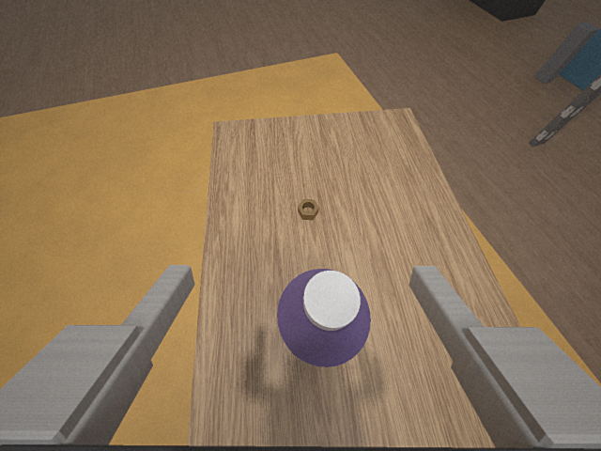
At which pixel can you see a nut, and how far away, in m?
[308, 205], 0.348 m

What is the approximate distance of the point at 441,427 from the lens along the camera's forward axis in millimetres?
234

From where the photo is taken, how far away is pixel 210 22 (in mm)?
2006

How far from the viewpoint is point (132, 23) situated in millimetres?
1984

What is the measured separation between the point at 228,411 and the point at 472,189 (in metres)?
1.374

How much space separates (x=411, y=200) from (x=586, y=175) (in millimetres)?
1582

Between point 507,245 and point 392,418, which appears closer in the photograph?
point 392,418

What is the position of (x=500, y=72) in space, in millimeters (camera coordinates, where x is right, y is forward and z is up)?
(1363, 1683, 1042)

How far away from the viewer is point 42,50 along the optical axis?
5.863ft

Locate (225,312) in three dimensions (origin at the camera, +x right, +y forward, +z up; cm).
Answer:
(-8.6, 28.3, -10.0)

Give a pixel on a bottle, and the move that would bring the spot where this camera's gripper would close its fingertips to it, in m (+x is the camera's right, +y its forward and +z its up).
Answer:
(328, 311), offset (0.014, 0.027, -0.024)

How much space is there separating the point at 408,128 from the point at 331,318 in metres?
0.416

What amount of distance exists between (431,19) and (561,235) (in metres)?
2.009

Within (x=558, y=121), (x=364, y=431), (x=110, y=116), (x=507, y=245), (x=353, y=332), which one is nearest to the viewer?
(x=353, y=332)

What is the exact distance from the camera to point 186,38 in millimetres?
1875

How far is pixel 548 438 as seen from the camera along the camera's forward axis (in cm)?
4.6

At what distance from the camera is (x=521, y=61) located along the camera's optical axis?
5.747 ft

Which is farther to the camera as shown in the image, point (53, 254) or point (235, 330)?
point (53, 254)

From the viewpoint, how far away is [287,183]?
0.373m
